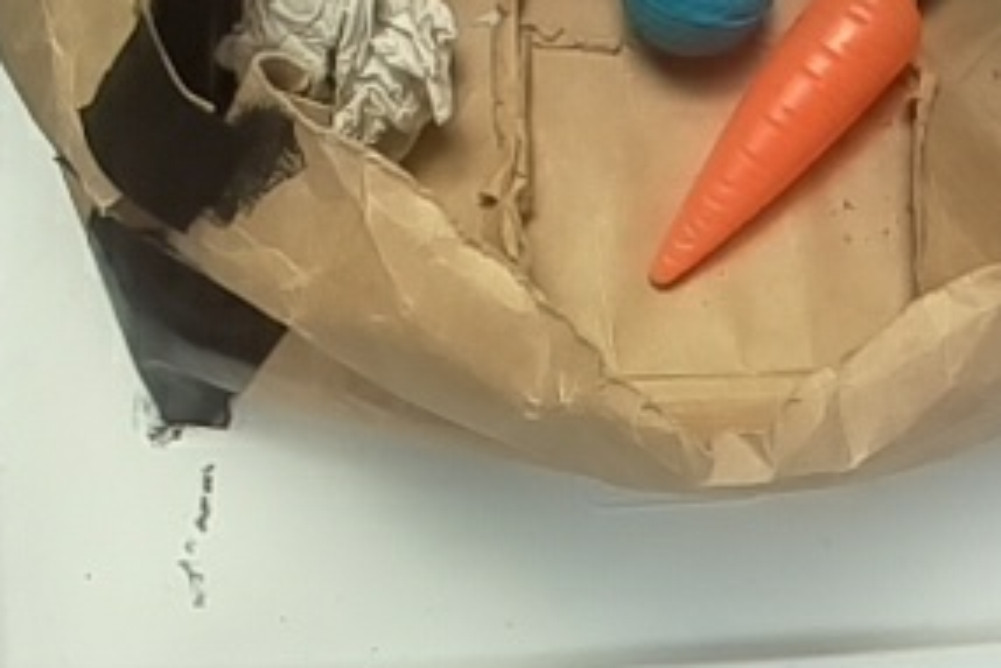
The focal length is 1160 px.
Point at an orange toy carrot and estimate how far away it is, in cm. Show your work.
Pixel: (852, 36)
Endpoints: (775, 51), (857, 117)
Apparent size = sqrt((857 - 775)**2 + (117 - 51)**2) = 105 px
Actual size ~ 2.6 cm
Depth = focal length * actual size / apparent size = 1160 * 2.6 / 105 = 28.7 cm
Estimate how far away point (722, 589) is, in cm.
28.9
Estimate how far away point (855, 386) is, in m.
0.167
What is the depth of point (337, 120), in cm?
27.0
